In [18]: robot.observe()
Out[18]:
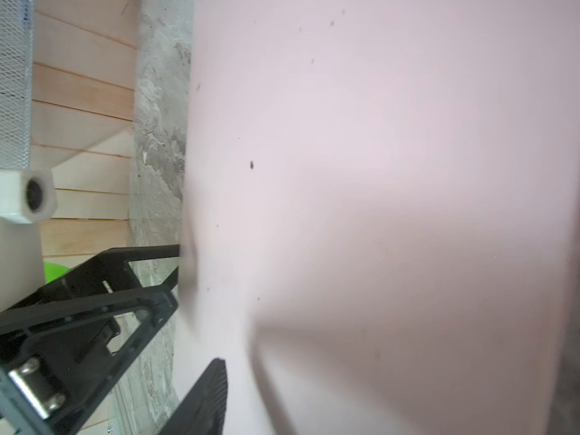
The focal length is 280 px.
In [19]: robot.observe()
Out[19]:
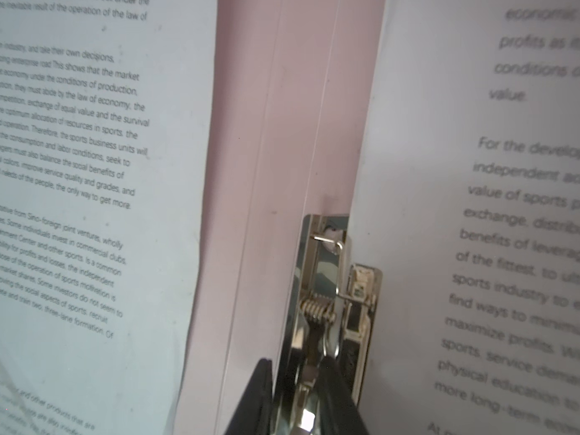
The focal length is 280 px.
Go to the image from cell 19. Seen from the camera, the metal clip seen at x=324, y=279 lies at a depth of 9.5 cm.
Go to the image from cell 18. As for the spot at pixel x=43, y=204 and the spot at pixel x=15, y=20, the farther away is the spot at pixel x=15, y=20.
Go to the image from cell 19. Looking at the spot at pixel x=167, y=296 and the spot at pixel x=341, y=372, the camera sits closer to the spot at pixel x=341, y=372.
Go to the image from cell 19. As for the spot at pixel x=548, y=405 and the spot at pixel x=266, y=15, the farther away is the spot at pixel x=266, y=15.
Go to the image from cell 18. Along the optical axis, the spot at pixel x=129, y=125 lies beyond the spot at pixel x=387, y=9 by 48.7 cm.
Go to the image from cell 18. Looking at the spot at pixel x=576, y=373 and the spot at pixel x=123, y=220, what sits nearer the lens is the spot at pixel x=576, y=373.
